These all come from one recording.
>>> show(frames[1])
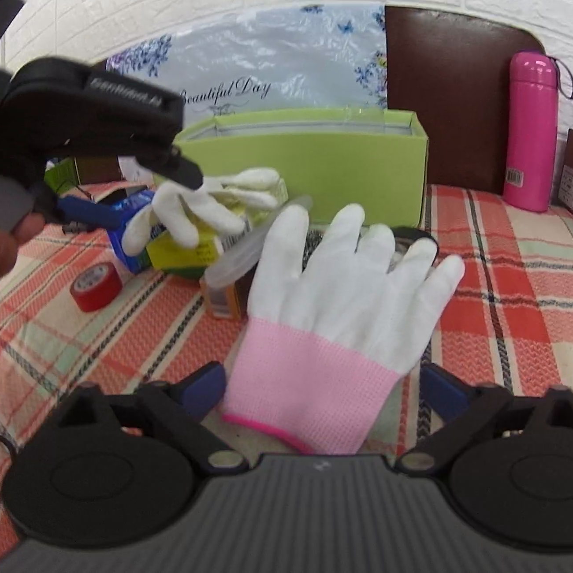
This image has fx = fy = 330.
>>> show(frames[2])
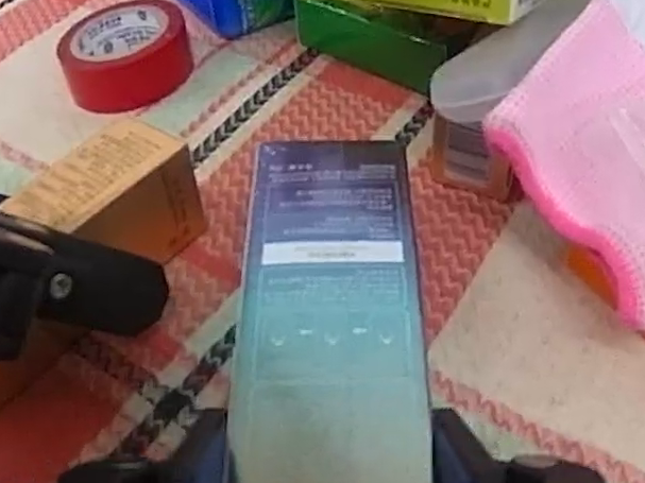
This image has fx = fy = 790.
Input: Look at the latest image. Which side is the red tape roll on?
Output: Left.
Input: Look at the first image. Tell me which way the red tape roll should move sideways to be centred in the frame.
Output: Right.
